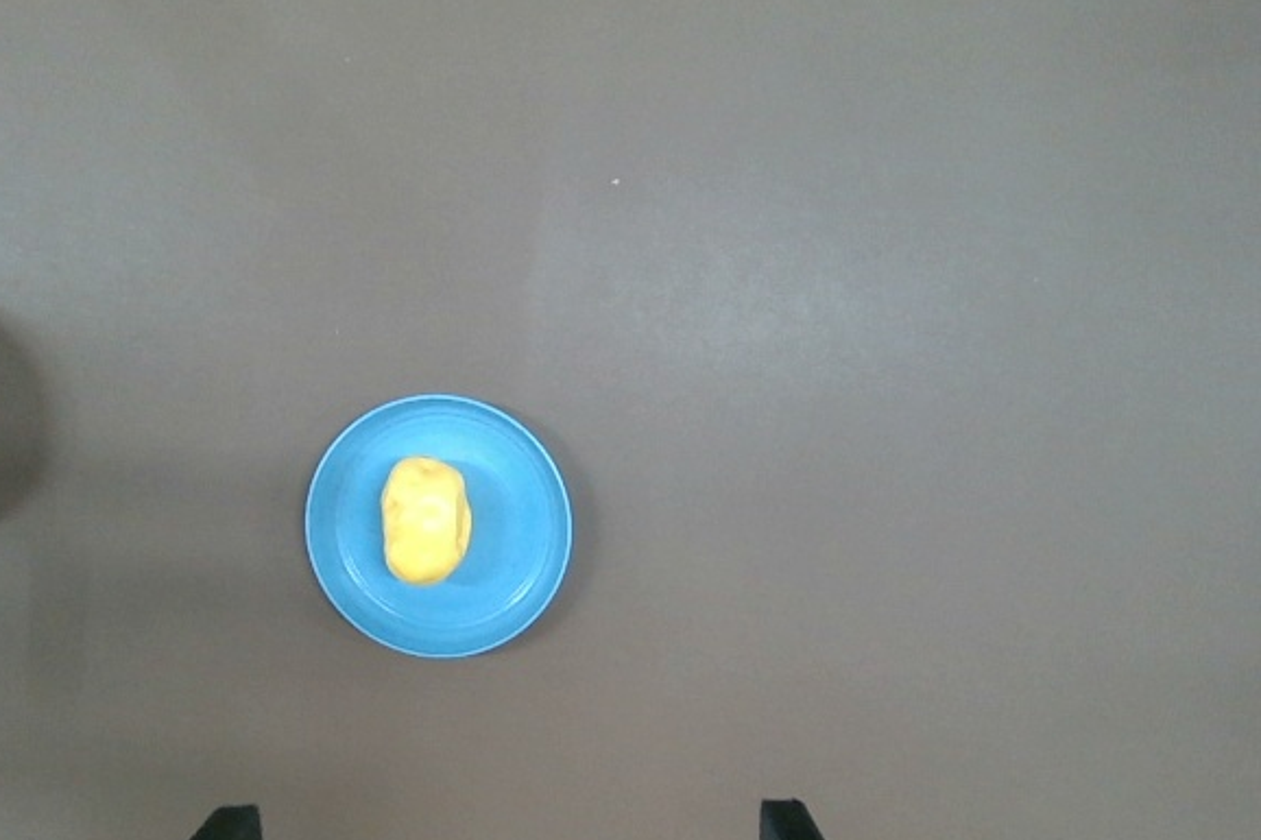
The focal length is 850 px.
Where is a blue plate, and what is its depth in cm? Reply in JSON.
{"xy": [507, 581], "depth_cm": 65.1}
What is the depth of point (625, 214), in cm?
61.4
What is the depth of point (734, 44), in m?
0.594
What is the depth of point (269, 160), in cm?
61.3
